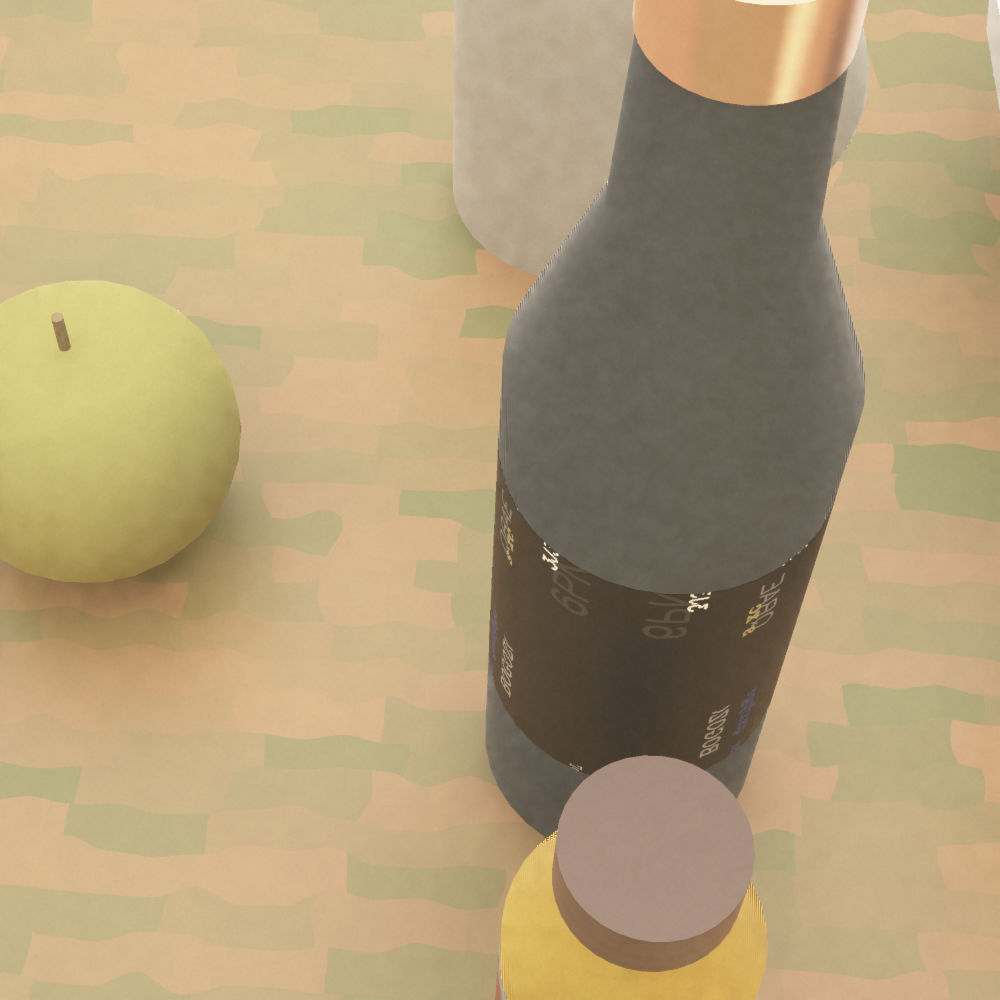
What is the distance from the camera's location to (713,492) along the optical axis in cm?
30.0

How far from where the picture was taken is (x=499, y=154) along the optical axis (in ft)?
1.567

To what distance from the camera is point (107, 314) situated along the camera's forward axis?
419 mm

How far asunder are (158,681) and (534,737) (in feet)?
0.327

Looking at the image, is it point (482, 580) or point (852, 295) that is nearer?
point (482, 580)

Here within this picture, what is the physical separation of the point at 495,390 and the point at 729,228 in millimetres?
222

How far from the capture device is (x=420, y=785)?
428 mm

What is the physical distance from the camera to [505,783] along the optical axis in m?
0.421

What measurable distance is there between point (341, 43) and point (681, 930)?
0.337 metres

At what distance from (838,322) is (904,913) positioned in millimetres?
168

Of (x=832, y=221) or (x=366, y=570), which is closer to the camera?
(x=366, y=570)

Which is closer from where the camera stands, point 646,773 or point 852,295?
point 646,773

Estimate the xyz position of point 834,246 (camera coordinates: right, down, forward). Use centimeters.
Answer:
(8.9, -6.7, 51.5)

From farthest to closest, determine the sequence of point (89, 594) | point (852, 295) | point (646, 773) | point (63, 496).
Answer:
1. point (852, 295)
2. point (89, 594)
3. point (63, 496)
4. point (646, 773)

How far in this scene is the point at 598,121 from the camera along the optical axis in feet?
1.497

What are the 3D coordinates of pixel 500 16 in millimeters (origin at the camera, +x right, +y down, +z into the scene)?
(0, -110, 441)

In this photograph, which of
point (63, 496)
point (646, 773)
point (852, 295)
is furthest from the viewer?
point (852, 295)

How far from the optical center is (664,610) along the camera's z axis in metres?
0.327

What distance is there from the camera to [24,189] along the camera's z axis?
1.701ft

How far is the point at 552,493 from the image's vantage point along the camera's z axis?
0.314 meters

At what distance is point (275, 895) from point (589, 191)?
0.186 meters

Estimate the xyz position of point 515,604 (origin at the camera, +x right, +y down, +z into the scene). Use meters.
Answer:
(0.003, 0.019, 0.356)

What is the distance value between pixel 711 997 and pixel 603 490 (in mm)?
82
